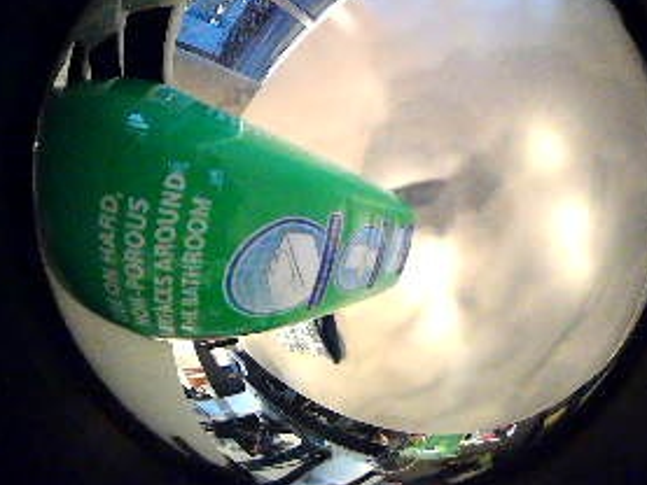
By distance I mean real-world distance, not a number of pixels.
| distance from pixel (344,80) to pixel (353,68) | 2.6 centimeters. |
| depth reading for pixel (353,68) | 18.9 centimeters. |
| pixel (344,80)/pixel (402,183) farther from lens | Pixel (344,80). |
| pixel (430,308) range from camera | 17.0 centimeters. |
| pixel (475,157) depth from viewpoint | 11.4 centimeters. |
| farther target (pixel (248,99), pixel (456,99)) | Pixel (248,99). |
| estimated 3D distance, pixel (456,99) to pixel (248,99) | 162.7 centimeters. |
